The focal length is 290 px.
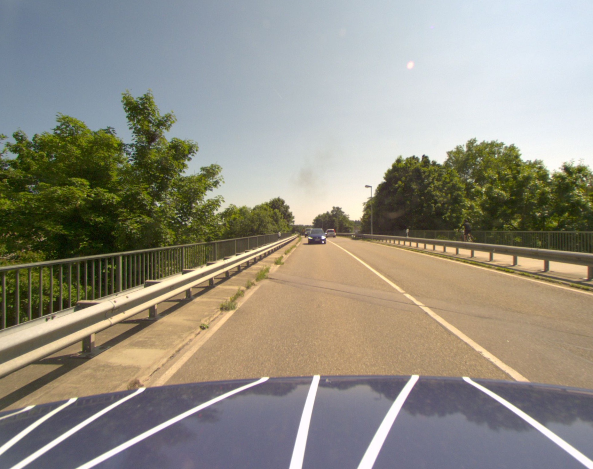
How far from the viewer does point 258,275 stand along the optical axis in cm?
1000

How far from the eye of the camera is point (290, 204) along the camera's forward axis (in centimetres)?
6383

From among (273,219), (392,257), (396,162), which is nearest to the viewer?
(392,257)

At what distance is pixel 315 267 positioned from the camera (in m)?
12.2

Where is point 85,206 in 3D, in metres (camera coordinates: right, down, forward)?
(-6.11, -0.80, 8.95)

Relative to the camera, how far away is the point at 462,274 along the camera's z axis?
8781 millimetres

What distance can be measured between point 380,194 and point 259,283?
35.5 meters

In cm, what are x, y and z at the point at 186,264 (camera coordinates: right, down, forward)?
(-300, 82, 829)

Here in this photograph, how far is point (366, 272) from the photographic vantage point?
994 cm

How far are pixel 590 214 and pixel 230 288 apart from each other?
2121cm

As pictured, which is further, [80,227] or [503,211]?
[503,211]

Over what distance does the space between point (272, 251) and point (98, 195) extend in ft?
34.3

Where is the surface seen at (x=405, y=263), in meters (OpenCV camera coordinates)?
(4.49, 1.19, 11.64)

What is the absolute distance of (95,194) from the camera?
28.5ft

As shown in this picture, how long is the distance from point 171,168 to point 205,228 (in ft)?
8.13

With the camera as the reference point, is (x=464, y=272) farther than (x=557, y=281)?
Yes

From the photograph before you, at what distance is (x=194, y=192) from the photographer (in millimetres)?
9090

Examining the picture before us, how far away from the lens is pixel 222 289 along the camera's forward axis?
782cm

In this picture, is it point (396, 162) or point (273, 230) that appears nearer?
point (396, 162)

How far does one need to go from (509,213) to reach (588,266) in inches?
632

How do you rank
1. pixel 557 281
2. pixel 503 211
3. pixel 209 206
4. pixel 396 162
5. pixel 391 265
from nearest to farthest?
pixel 557 281 < pixel 209 206 < pixel 391 265 < pixel 503 211 < pixel 396 162

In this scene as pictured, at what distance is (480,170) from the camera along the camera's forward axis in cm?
4531

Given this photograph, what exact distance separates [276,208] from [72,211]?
179 ft
